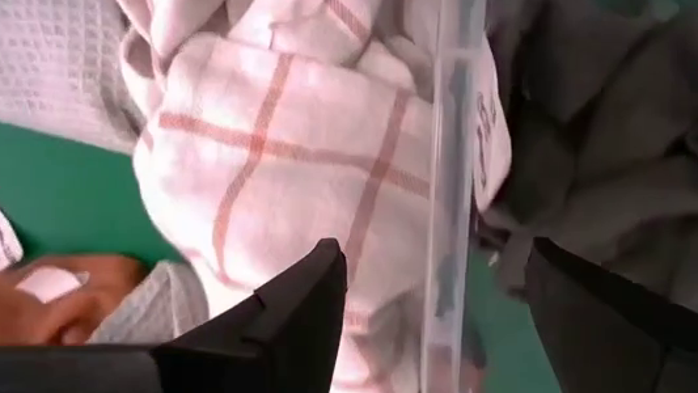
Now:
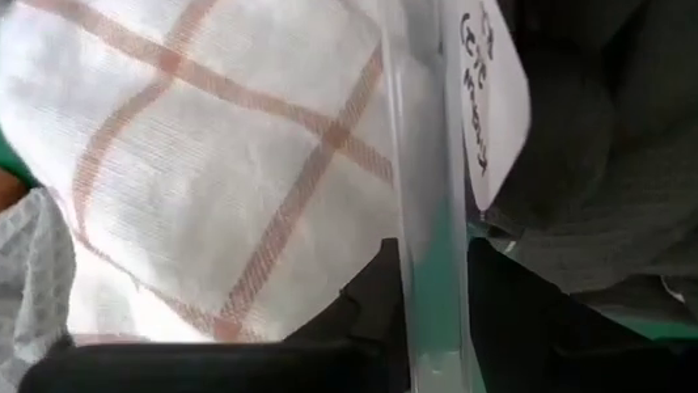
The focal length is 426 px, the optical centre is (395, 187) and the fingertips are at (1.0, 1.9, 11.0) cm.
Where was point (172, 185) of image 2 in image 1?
[277, 226]
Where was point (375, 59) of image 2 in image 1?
[396, 108]
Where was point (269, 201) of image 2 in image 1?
[343, 223]
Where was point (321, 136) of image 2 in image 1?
[370, 172]
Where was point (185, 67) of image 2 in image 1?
[268, 145]
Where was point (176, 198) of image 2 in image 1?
[282, 235]
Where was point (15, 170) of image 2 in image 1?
[137, 254]
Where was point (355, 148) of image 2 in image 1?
[395, 175]
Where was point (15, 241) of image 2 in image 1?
[153, 306]
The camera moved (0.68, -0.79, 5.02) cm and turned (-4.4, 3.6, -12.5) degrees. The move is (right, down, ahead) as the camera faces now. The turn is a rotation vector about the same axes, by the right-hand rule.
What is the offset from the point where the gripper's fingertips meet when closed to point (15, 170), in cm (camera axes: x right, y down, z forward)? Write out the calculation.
In image 1: (137, 254)
Lens distortion: small
Corrected for the turn = (137, 254) rotated by (4.4, -3.6, 12.5) degrees = (95, 161)
Parallax in x = 95 − 15 = 80 px
Pixels from centre = 95 − 395 = -300 px
Depth = (focal length × move right − pixels from centre × move ahead) / parallax = (426 × 0.68 − (-300) × 5.02) / 80 = (289.68 − (-1506)) / 80 = 1795.68 / 80 = 22.4 cm
Right of the camera ≈ -20.3 cm
Down from the camera ≈ -0.9 cm
Offset = (right, down, depth) − fingertips = (-20.3, -0.9, 22.4) − (1.0, 1.9, 11.0) = (-21.3, -2.8, 11.4) cm
Would closing now pinch that exact spot? no
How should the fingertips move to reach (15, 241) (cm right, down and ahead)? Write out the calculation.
In image 1: (153, 306)
Lens distortion: small
Corrected for the turn = (153, 306) rotated by (4.4, -3.6, 12.5) degrees = (103, 217)
Parallax in x = 103 − 15 = 88 px
Pixels from centre = 103 − 395 = -292 px
Depth = (focal length × move right − pixels from centre × move ahead) / parallax = (426 × 0.68 − (-292) × 5.02) / 88 = (289.68 − (-1465.84)) / 88 = 1755.52 / 88 = 19.9 cm
Right of the camera ≈ -18.1 cm
Down from the camera ≈ 2.6 cm
Offset = (right, down, depth) − fingertips = (-18.1, 2.6, 19.9) − (1.0, 1.9, 11.0) = (-19.1, 0.7, 8.9) cm
Would closing now pinch that exact spot? no
